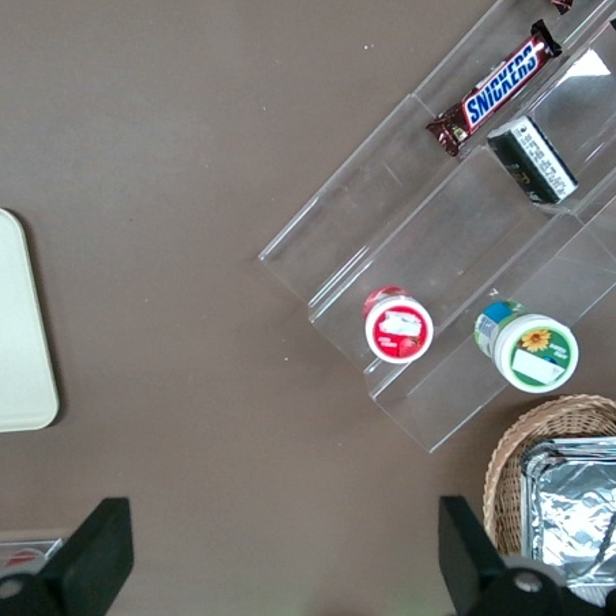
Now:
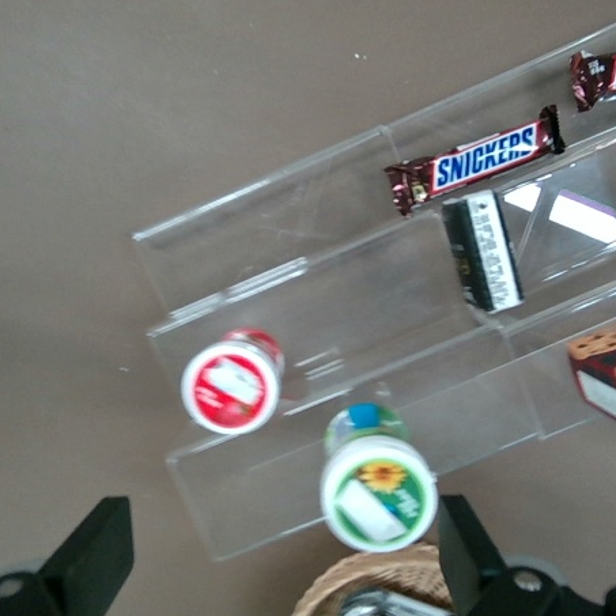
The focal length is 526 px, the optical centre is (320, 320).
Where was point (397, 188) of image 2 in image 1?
[441, 137]
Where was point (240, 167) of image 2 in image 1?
[313, 173]
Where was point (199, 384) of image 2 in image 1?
[378, 336]
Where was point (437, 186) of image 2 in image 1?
[472, 124]
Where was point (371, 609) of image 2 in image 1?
[546, 454]
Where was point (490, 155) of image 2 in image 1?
[504, 81]
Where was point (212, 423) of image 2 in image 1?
[396, 358]
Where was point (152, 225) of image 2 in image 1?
[269, 242]
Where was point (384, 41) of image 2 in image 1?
[383, 27]
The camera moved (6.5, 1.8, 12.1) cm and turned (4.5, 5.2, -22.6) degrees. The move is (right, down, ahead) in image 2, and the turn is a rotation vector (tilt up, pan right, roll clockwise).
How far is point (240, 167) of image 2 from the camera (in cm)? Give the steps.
Same point in image 1: (313, 173)
Lens distortion: small
With the camera's turn undone = (313, 173) rotated by (-4.5, -5.2, 22.6) degrees = (315, 215)
Parallax in x = 315 - 240 = 75 px
Pixels from centre = 315 - 320 = -5 px
Depth = (focal length × move right - pixels from centre × move ahead) / parallax = (526 × 6.5 - (-5) × 12.1) / 75 = (3419 - (-60.5)) / 75 = 3479.5 / 75 = 46.4 cm
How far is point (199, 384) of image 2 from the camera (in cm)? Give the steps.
Same point in image 1: (378, 336)
Lens distortion: small
With the camera's turn undone = (378, 336) rotated by (-4.5, -5.2, 22.6) degrees = (313, 388)
Parallax in x = 313 - 199 = 114 px
Pixels from centre = 313 - 320 = -7 px
Depth = (focal length × move right - pixels from centre × move ahead) / parallax = (526 × 6.5 - (-7) × 12.1) / 114 = (3419 - (-84.7)) / 114 = 3503.7 / 114 = 30.7 cm
